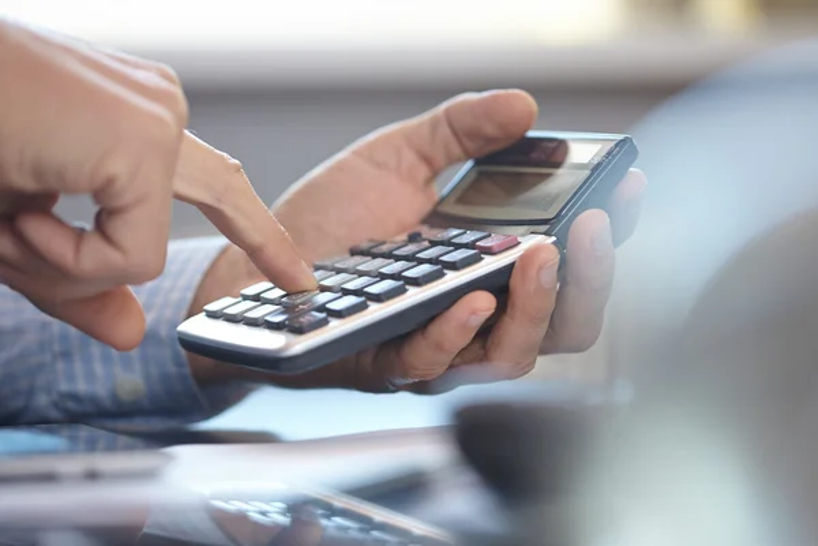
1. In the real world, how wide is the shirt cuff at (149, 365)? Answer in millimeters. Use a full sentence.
The real-world width of the shirt cuff at (149, 365) is close to 77 mm.
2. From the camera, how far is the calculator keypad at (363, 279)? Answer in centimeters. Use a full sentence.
From where the picture was taken, the calculator keypad at (363, 279) is about 44.9 cm away.
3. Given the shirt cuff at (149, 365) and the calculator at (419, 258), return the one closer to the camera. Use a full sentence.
Of the shirt cuff at (149, 365) and the calculator at (419, 258), the one in front from the camera's view is the calculator.
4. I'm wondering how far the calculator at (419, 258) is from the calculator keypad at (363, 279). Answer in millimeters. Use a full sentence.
A string stretched from the calculator keypad at (363, 279) to the calculator at (419, 258) would measure 22 mm.
